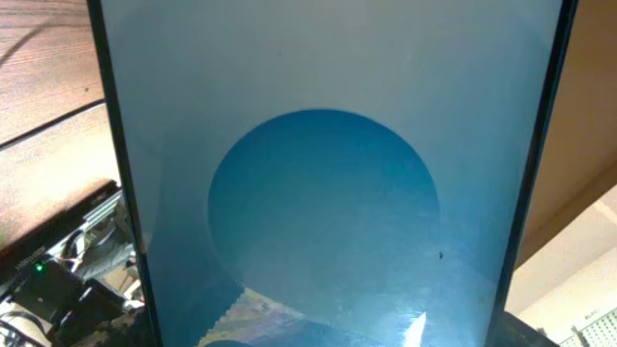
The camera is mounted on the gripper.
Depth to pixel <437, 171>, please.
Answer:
About 7.0 centimeters
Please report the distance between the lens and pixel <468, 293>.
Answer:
About 7.9 centimeters
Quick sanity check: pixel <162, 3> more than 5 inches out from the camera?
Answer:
No
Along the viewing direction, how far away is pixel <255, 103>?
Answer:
About 6.8 centimeters
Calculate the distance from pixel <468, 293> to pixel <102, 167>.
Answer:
About 61.2 centimeters
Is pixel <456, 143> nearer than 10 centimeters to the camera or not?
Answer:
Yes
